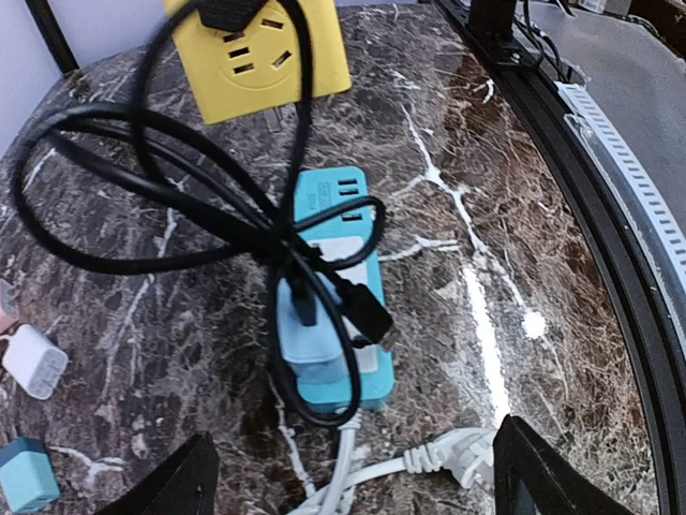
What is the depth value of pixel (267, 493)? Answer: ~17.4cm
What is the depth value of the white plug at (466, 456)? Answer: ~15.3cm
What is the depth value of the strip at (375, 382)? Answer: ~17.5cm
